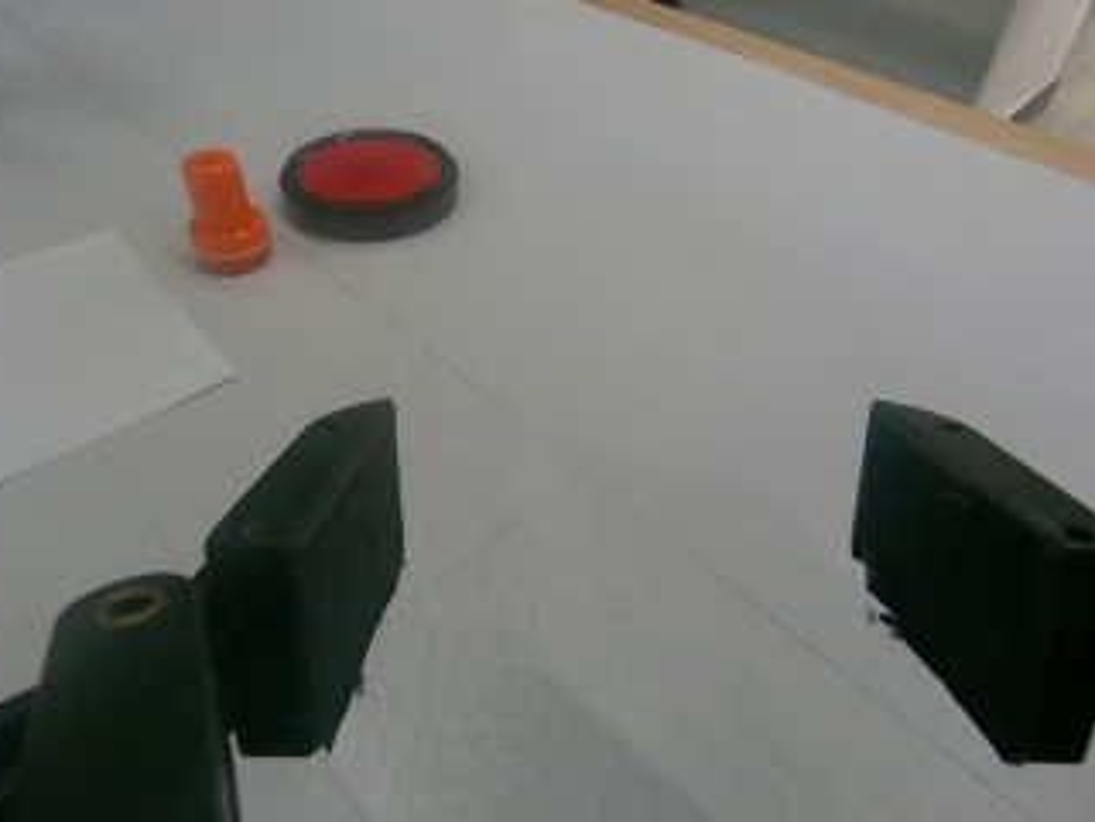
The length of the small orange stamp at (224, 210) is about 1.6in.
